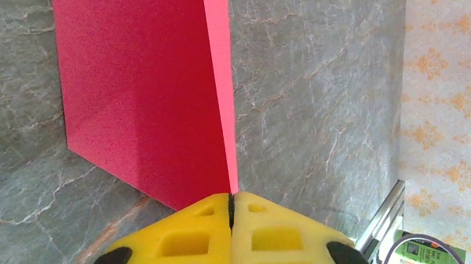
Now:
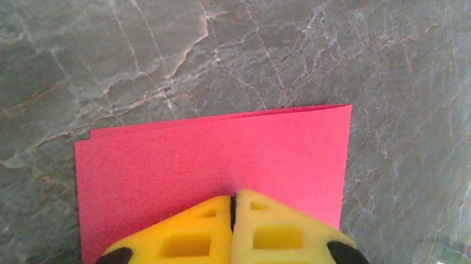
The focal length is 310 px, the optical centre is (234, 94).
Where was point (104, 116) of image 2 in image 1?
[24, 33]
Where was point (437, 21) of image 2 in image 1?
[294, 12]
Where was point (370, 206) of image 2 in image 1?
[243, 143]
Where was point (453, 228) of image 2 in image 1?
[320, 177]
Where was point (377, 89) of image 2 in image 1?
[243, 54]
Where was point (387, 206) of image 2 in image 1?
[258, 146]
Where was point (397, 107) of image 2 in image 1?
[262, 71]
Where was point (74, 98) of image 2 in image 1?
[1, 16]
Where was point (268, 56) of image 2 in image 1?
hidden
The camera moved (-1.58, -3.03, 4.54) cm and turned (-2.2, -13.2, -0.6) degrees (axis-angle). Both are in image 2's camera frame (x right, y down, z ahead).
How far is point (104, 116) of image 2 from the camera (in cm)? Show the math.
Match in image 1: (24, 33)
Lens distortion: small
Without the rotation = (24, 33) rotated by (2.2, 13.2, 0.6) degrees = (115, 27)
Disparity in y = 27 - 116 = -89 px
Pixels from centre = 27 - 94 = -67 px
Depth = (focal length * move down - pixels from centre * move ahead) / disparity = (310 * (-3.03) - (-67) * 4.54) / (-89) = (-939.3 - (-304.18)) / (-89) = -635.12 / (-89) = 7.1 cm
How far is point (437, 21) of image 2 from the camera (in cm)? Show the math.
Match in image 1: (294, 12)
Lens distortion: small
Without the rotation = (294, 12) rotated by (2.2, 13.2, 0.6) degrees = (375, -7)
Disparity in x = 375 - 437 = -62 px
Pixels from centre = 375 - 234 = 141 px
Depth = (focal length * move right - pixels from centre * move ahead) / disparity = (310 * (-1.58) - 141 * 4.54) / (-62) = (-489.8 - 640.14) / (-62) = -1129.94 / (-62) = 18.2 cm
